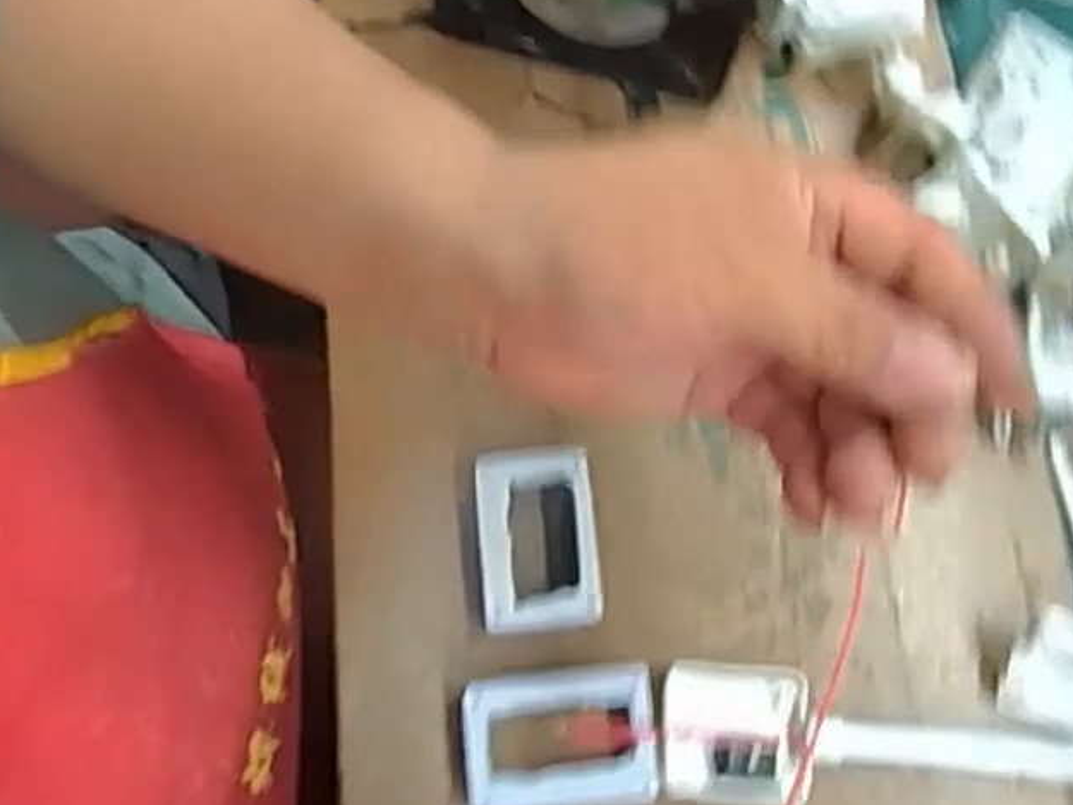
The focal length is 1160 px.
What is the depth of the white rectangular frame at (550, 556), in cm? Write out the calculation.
Endpoints: (528, 449), (544, 632)
Real span ≈ 6.3 cm
Span in pixels = √((544 − 528)² + (632 − 449)²) = 184 px
Distance from the camera = focal length × real span ÷ span in pixels = 1160 × 6.3 ÷ 184 = 39.7 cm
